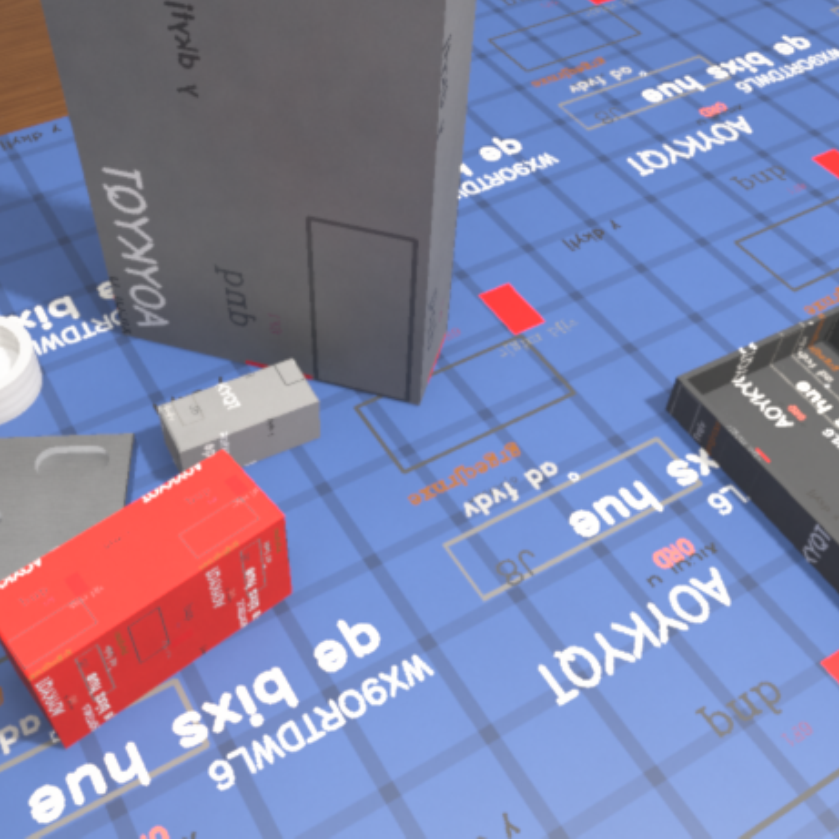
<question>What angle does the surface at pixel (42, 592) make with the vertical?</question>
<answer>90°</answer>
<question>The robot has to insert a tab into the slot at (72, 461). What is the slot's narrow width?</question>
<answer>14 mm</answer>
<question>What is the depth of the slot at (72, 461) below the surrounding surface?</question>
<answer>4 mm</answer>
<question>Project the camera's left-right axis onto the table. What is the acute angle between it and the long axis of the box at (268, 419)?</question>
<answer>29°</answer>
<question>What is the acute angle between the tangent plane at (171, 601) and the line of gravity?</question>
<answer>1°</answer>
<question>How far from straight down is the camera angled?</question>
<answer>40°</answer>
